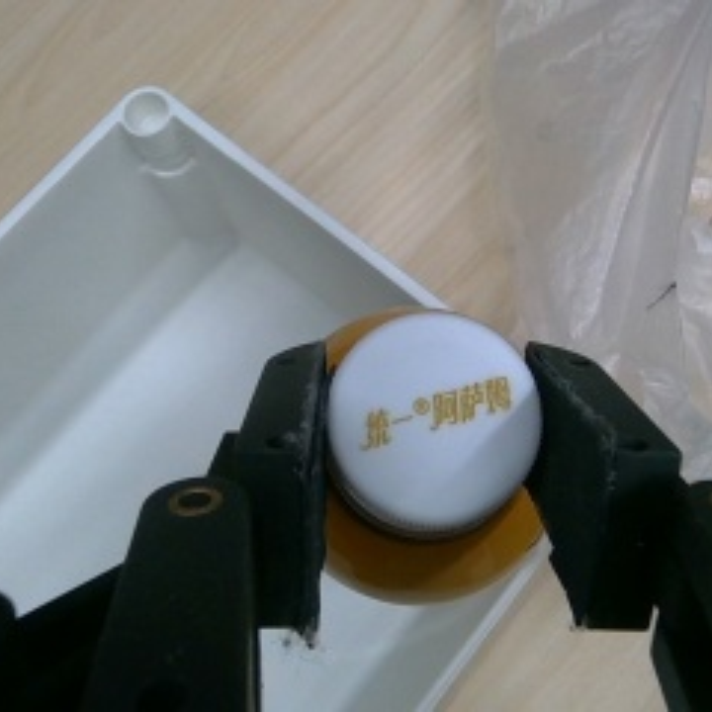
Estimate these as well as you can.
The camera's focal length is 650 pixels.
I need the width of the white cap. Measure in inches. Digits only. 1.2
Estimate, in the real 3D scene, the distance from the white tray located at [45, 396] to the white cap located at [434, 407]. Measure in inches. Digits only. 9.3
From this vantage point, how far off is the white tray? Measure in inches. Digits only. 10.8
